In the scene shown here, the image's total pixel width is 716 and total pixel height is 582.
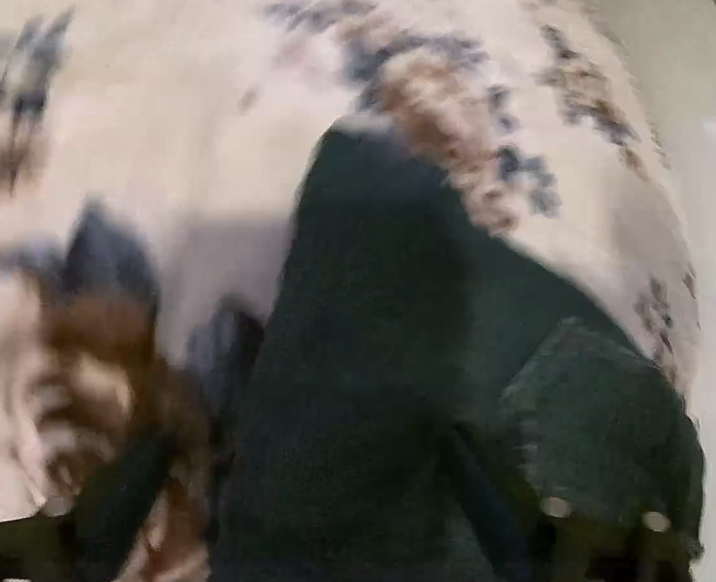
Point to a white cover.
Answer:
(185,92)

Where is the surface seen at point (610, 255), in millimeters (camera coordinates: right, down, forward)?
(223, -33, 294)

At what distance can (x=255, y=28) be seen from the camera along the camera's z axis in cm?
18.7

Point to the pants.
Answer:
(364, 394)

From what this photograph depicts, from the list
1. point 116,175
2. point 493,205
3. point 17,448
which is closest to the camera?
point 17,448

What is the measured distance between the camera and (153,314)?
0.135m

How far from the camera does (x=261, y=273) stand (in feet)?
0.520

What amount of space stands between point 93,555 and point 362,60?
0.258 meters

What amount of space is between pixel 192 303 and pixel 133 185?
2.28 inches

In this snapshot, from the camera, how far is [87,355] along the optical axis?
0.120 meters

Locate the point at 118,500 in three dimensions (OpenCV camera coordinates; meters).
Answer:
(-0.051, 0.045, 0.065)

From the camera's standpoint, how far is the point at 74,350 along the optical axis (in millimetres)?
118

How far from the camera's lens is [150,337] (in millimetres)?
133

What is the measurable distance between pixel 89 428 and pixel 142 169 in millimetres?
108

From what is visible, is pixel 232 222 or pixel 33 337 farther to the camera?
pixel 232 222

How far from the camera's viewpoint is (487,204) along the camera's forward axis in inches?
9.00

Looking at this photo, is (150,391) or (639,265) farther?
(639,265)

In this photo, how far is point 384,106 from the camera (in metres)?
0.210

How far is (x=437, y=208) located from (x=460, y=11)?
0.768ft
